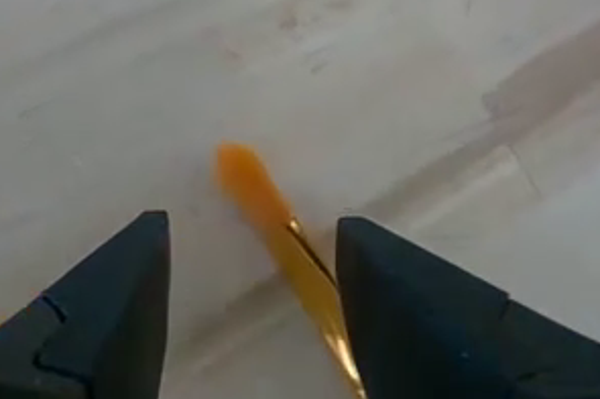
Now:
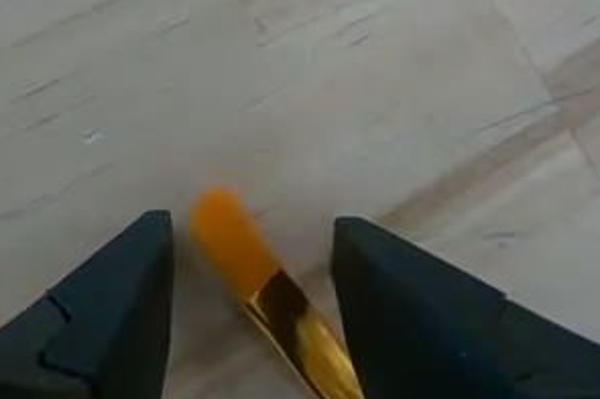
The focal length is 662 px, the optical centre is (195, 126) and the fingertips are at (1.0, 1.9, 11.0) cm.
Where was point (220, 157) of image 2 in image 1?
[200, 170]
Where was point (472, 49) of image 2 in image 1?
[421, 74]
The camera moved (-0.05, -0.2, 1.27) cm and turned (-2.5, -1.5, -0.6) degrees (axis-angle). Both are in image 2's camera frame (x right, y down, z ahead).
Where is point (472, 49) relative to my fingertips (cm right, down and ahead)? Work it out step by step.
Same point in image 1: (421, 74)
Lens distortion: small
Corrected for the turn = (421, 74) rotated by (2.5, 1.5, 0.6) degrees = (442, 47)
Disparity in x = 442 - 472 = -30 px
Pixels from centre = 442 - 195 = 247 px
Depth = (focal length * move right - pixels from centre * move ahead) / disparity = (662 * (-0.05) - 247 * 1.27) / (-30) = (-33.1 - 313.69) / (-30) = -346.79 / (-30) = 11.6 cm
Right of the camera = (x - centre x) * depth / focal length = (472 - 195) * 11.6 / 662 = 4.9 cm
Down from the camera = (y - centre y) * depth / focal length = (49 - 126) * 11.6 / 662 = -1.3 cm
Offset = (right, down, depth) - fingertips = (4.9, -1.3, 11.6) - (1.0, 1.9, 11.0) = (3.9, -3.2, 0.6) cm
Is that point where the fingertips would close? no
